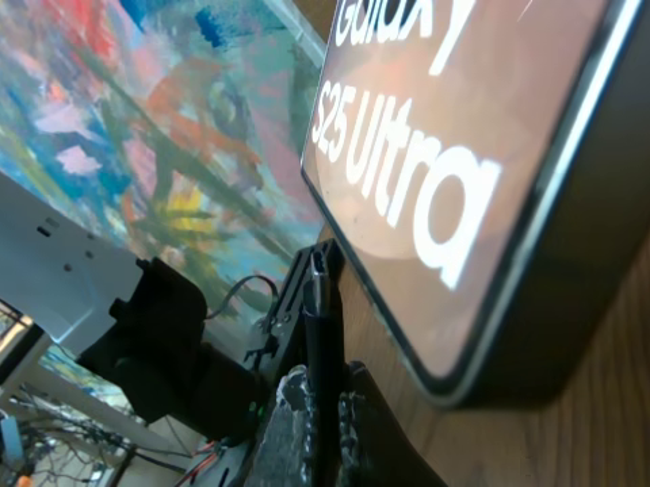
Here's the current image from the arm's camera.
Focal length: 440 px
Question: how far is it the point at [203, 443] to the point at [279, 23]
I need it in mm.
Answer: 637 mm

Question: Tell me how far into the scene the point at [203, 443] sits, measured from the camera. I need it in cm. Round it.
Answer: 36 cm

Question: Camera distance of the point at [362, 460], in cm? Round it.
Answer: 6 cm

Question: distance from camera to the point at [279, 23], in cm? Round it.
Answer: 72 cm

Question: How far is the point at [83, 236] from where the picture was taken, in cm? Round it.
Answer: 29 cm

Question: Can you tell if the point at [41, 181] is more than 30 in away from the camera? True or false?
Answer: true

